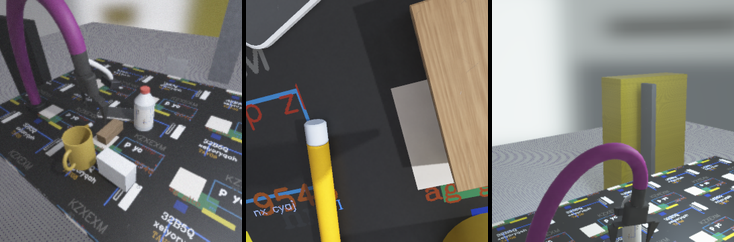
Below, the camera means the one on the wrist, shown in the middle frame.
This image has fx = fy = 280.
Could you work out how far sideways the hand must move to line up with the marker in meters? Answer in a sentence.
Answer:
Measured sideways from the fingers, the position of the marker is 0.042m to the left.
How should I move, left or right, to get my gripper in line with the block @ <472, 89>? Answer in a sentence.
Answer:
With respect to the fingers, the block @ <472, 89> is located on the right.
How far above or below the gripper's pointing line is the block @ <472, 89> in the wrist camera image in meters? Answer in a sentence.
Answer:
In the eye-in-hand camera, the up/down gap between the gripper's aim and the block @ <472, 89> is 0.025m up.
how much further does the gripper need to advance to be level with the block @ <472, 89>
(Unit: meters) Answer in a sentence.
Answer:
The gripper's remaining advance to be level with the block @ <472, 89> is 0.044m.
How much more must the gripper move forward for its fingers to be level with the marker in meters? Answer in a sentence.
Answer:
Measured along the approach axis, the fingertips are short of the marker by 0.064m.
